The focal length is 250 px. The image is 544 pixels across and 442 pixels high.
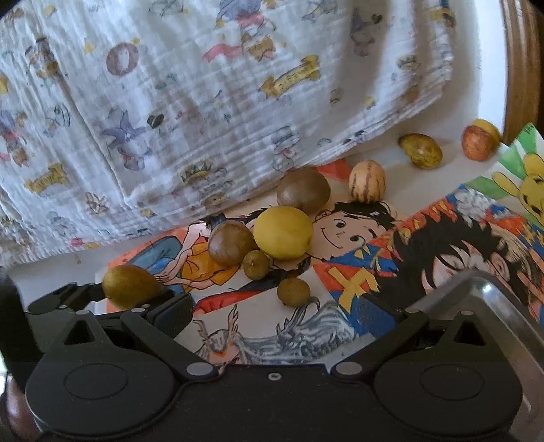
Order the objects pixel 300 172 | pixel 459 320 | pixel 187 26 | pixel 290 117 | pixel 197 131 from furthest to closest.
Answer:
pixel 300 172 > pixel 290 117 > pixel 197 131 > pixel 187 26 > pixel 459 320

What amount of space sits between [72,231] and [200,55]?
0.275 meters

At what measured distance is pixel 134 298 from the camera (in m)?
0.224

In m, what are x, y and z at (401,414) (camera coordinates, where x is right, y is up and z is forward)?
(0.026, -0.037, 0.038)

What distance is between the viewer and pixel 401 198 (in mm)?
306

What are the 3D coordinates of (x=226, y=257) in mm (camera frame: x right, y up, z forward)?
(-51, -24, 266)

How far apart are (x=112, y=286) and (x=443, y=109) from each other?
0.556m

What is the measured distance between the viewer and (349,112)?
289mm

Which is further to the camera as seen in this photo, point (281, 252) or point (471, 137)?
point (471, 137)

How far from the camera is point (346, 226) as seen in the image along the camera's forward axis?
0.289m

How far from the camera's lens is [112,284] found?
0.218 metres

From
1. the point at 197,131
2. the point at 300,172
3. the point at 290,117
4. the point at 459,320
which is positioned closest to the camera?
the point at 459,320

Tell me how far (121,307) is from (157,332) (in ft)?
0.658

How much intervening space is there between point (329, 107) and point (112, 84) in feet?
0.792

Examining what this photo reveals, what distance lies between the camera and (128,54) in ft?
0.545

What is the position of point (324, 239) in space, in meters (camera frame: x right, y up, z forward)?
(0.055, -0.005, 0.281)

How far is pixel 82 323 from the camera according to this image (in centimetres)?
6.7

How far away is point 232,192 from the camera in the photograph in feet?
0.991

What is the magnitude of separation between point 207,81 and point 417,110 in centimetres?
29.4

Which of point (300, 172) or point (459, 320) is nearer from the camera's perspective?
point (459, 320)

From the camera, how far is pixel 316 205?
0.306m

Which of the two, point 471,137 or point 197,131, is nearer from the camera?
point 197,131

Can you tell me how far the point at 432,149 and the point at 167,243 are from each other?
40.6 centimetres
